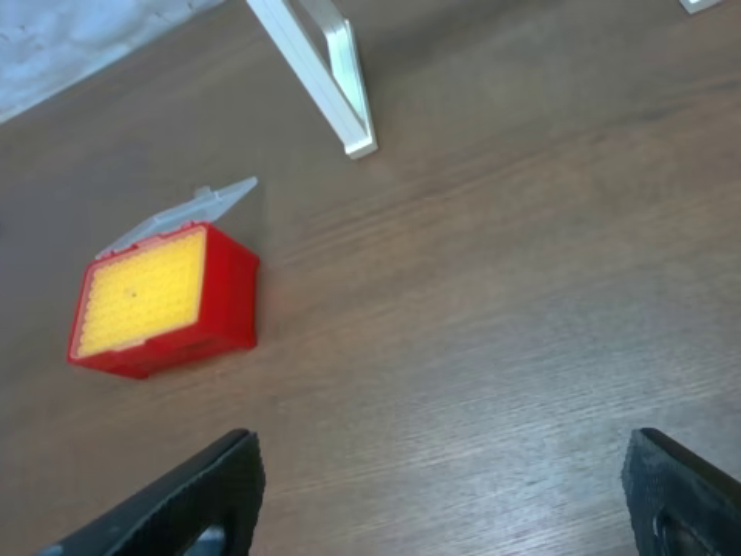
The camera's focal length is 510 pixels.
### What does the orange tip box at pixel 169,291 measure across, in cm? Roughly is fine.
14cm

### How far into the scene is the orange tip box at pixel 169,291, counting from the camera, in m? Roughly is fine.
0.36m

